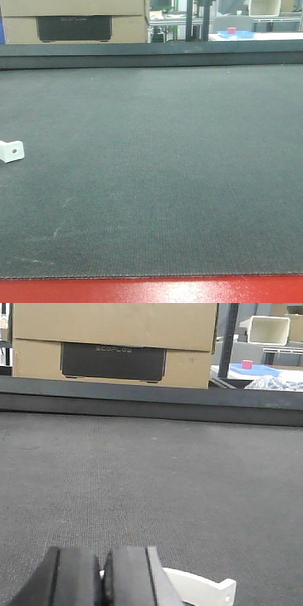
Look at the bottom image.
Distance of the cardboard box at (113, 333) from camera < 2 m?
Answer:
yep
Please identify which of the spot at (262, 387) and the spot at (206, 431) is nearest the camera.
Answer:
spot at (206, 431)
what is distance of the spot at (206, 495) to the camera
I need it in metres.
Answer:
0.595
depth of the spot at (13, 494)
I need it in metres.
Answer:
0.532
